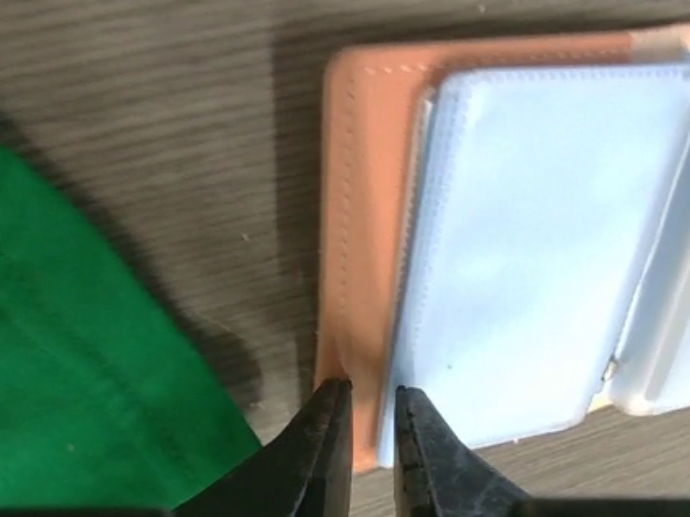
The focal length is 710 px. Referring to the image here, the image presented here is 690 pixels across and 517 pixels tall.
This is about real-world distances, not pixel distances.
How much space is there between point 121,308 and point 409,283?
5.4 cm

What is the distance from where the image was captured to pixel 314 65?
0.122 meters

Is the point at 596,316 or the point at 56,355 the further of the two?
the point at 596,316

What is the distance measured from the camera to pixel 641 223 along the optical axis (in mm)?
147

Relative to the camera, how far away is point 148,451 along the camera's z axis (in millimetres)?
141

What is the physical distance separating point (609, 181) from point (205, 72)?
0.079 meters

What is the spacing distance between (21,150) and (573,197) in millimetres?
99

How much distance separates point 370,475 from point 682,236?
98 millimetres

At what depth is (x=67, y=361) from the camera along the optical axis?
0.420ft

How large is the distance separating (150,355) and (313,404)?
34 mm

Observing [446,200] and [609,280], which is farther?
[609,280]

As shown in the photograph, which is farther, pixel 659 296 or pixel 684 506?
pixel 659 296

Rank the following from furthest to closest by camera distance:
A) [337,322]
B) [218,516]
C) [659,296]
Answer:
[659,296] > [337,322] > [218,516]

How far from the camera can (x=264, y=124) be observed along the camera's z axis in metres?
0.125

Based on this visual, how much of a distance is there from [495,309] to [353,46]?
0.060 metres

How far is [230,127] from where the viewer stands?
123mm

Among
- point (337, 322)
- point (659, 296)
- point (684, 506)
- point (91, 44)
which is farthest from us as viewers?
point (659, 296)

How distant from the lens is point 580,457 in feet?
0.685

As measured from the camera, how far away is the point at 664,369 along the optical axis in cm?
17.2

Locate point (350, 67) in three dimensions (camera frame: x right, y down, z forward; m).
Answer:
(0.001, -0.031, 0.116)

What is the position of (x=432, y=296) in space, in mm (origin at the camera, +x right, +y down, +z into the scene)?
(17, 8, 138)

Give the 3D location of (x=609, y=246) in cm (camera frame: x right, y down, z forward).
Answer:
(5.6, -0.3, 14.7)

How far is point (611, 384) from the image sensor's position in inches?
7.08
